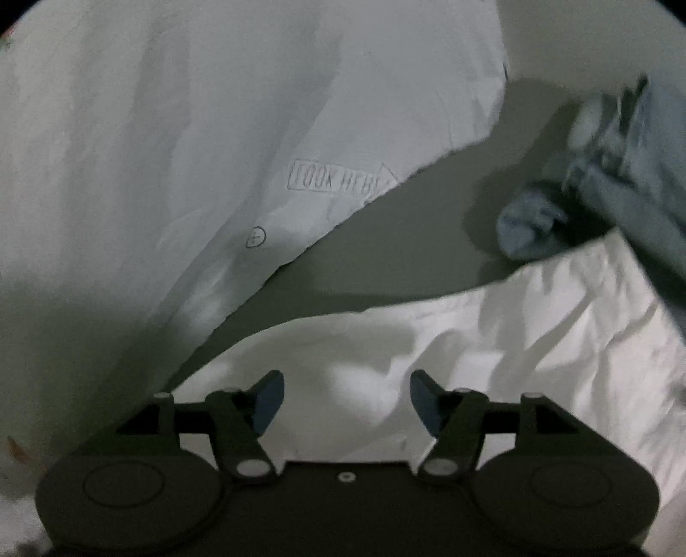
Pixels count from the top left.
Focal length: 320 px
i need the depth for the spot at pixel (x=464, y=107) 34.5 cm
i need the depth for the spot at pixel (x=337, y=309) 30.0 cm
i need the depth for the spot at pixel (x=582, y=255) 18.3 cm
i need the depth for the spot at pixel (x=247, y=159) 28.1 cm
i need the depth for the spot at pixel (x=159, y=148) 22.3 cm
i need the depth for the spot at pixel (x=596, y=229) 17.8 cm
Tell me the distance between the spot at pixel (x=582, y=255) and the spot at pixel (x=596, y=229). 2.5 cm
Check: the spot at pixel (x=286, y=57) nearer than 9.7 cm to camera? no
